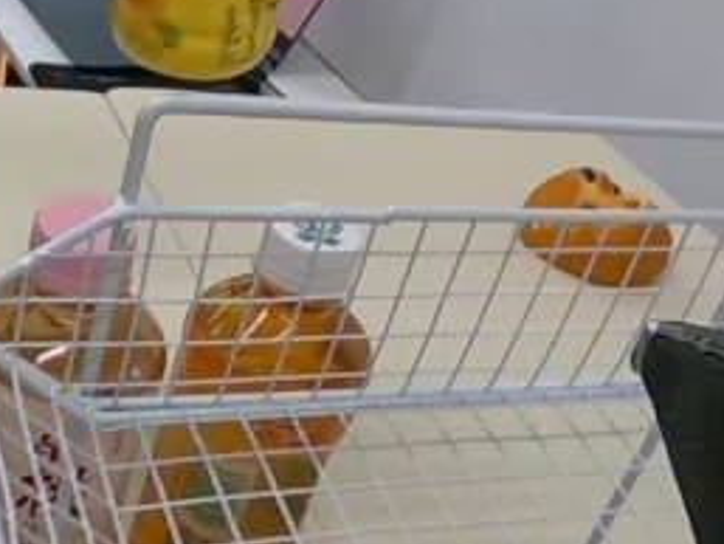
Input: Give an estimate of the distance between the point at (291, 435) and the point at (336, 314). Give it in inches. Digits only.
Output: 1.5
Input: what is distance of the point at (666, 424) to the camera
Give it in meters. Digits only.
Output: 0.106
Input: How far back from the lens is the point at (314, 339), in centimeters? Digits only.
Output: 32.8
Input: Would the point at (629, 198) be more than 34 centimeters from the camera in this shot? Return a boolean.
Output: true
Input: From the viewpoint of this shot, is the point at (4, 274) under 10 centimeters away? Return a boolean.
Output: false
